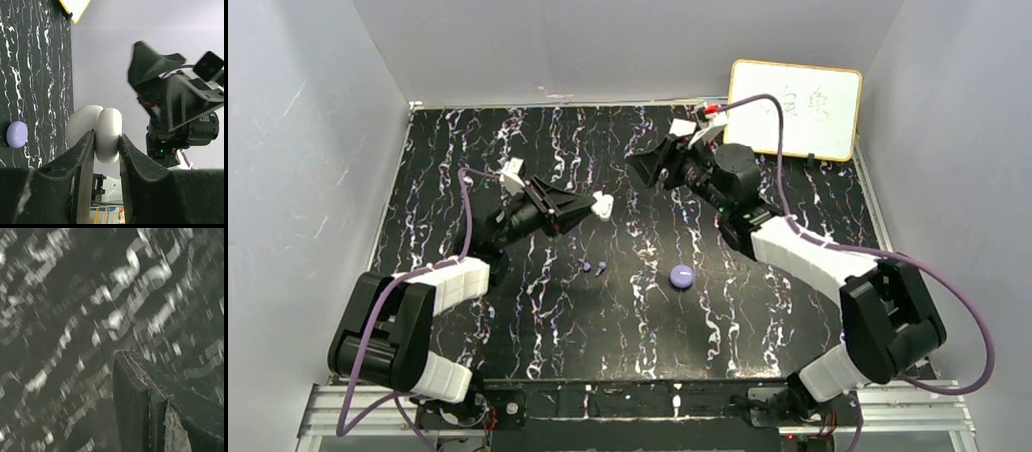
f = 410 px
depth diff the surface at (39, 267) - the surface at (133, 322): 4.1 inches
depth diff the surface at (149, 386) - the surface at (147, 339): -12.5 inches
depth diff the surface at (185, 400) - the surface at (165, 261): -14.6 inches
